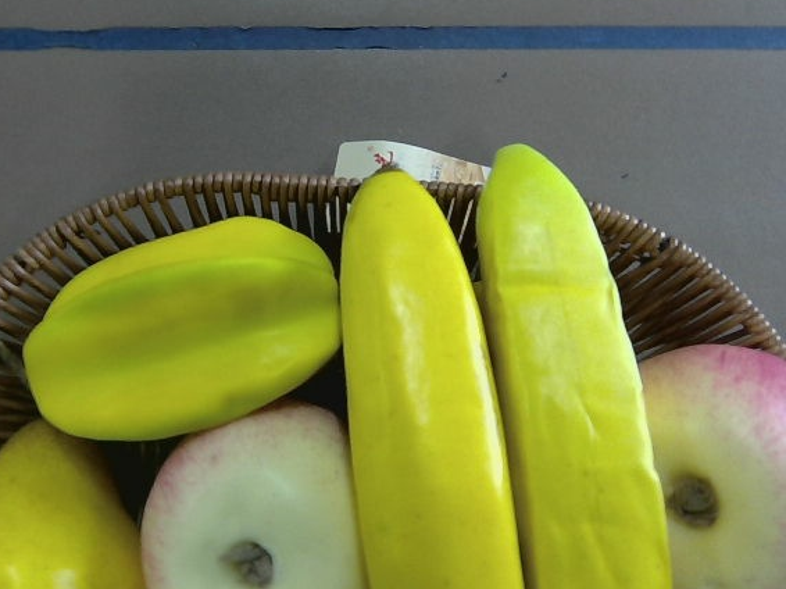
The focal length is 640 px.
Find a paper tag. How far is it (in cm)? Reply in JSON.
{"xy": [358, 159], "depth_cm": 25.8}
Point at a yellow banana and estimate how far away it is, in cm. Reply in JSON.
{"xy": [589, 503], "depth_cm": 15.0}
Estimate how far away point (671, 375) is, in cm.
18.1
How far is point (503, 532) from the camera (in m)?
0.15
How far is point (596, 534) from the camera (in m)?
0.15
